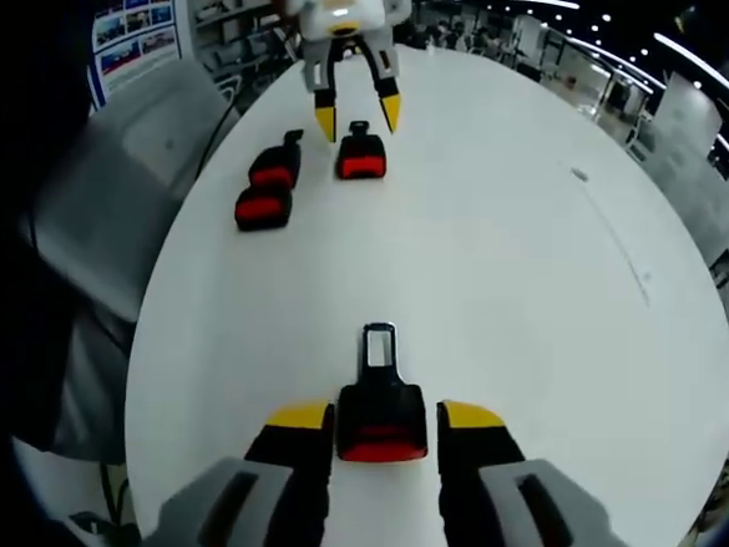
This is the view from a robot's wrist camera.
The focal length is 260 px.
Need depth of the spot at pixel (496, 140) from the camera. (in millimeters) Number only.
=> 349
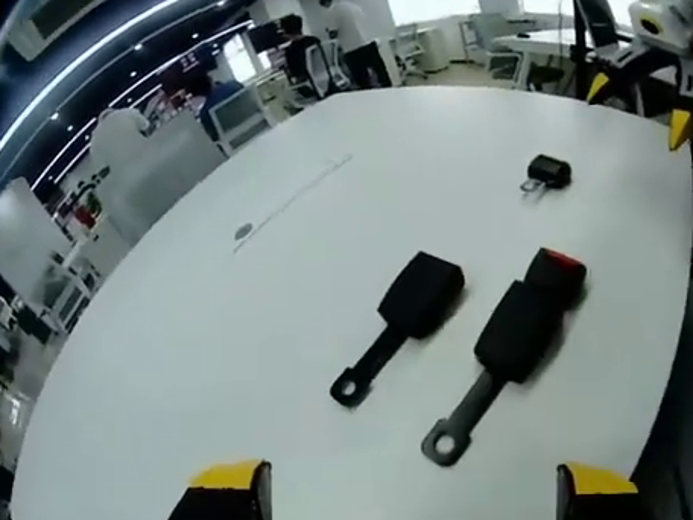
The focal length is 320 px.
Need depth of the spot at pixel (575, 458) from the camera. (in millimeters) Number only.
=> 149
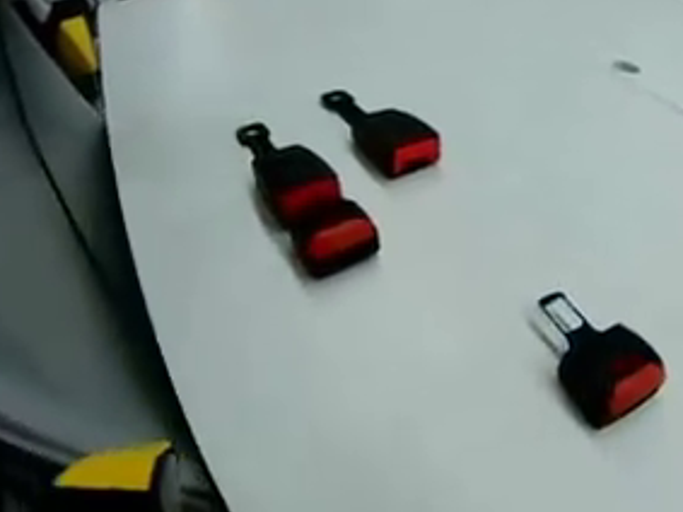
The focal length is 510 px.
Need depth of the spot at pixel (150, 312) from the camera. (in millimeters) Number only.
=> 321
